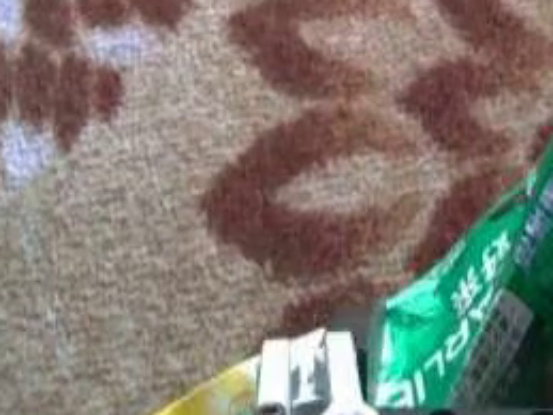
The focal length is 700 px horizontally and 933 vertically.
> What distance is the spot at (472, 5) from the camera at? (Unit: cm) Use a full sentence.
The camera is separated from the spot at (472, 5) by 26.9 centimetres.
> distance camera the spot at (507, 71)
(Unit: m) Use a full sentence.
The camera is separated from the spot at (507, 71) by 0.254 metres.
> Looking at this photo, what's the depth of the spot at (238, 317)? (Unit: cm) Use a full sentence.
In this image, the depth of the spot at (238, 317) is roughly 24.9 centimetres.
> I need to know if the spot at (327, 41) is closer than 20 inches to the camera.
yep
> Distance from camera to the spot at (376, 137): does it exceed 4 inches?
yep
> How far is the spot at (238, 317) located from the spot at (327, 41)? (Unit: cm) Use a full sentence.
Measured in 3D, the distance from the spot at (238, 317) to the spot at (327, 41) is 8.9 centimetres.
